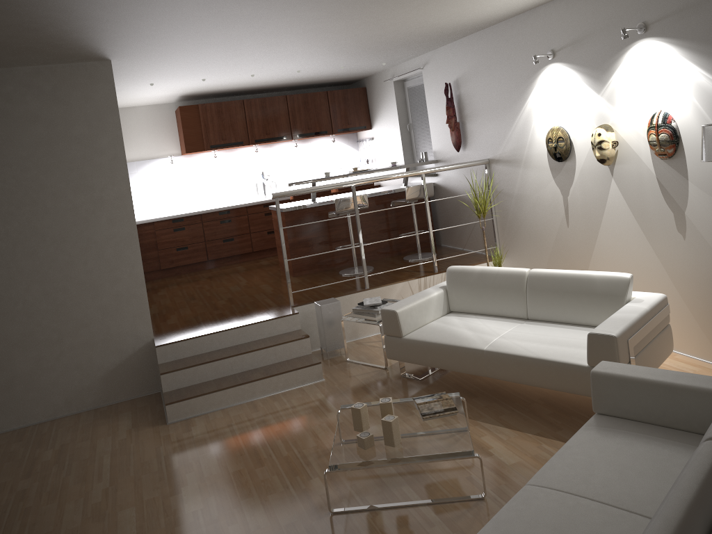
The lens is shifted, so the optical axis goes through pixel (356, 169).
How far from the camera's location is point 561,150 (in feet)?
17.1

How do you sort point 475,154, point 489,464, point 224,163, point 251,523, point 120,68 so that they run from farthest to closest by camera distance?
point 224,163, point 475,154, point 120,68, point 489,464, point 251,523

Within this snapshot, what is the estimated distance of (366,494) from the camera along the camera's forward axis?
126 inches

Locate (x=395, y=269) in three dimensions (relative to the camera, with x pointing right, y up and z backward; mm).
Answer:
(385, -978, -5963)

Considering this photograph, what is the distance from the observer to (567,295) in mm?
4221

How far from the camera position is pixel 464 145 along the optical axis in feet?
22.2

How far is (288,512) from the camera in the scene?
10.3 ft

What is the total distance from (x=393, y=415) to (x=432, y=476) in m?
0.42

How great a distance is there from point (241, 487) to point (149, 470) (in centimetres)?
73

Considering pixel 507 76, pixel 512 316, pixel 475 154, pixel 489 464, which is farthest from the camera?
pixel 475 154

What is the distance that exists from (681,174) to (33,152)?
4841 mm

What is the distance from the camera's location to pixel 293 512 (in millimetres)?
3127

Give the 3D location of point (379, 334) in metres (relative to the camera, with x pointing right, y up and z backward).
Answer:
(0.23, -1.58, -5.85)

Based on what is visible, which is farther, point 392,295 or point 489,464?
point 392,295

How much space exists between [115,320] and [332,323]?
1.80 meters

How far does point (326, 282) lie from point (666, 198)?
337 cm

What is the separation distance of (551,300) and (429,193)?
8.87ft

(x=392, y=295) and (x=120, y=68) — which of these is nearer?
(x=120, y=68)

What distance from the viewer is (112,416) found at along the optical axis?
4.72 m

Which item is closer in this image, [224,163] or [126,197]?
[126,197]

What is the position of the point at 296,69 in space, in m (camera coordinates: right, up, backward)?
(-0.70, 1.17, -7.12)

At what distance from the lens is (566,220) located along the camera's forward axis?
17.6 feet

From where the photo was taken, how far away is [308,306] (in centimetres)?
561
